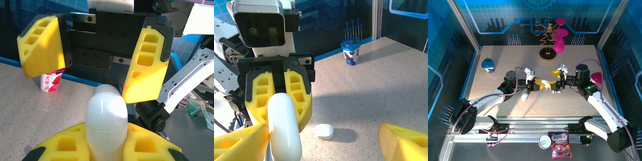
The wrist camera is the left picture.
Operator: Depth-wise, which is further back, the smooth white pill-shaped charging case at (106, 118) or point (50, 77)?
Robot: point (50, 77)
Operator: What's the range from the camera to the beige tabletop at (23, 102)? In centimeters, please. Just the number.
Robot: 45.3
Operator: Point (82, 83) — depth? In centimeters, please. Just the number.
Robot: 69.0
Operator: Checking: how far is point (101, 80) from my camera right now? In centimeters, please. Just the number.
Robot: 73.1
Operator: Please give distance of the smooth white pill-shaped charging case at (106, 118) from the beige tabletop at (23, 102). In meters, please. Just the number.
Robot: 0.476
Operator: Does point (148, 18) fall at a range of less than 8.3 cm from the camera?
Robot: no
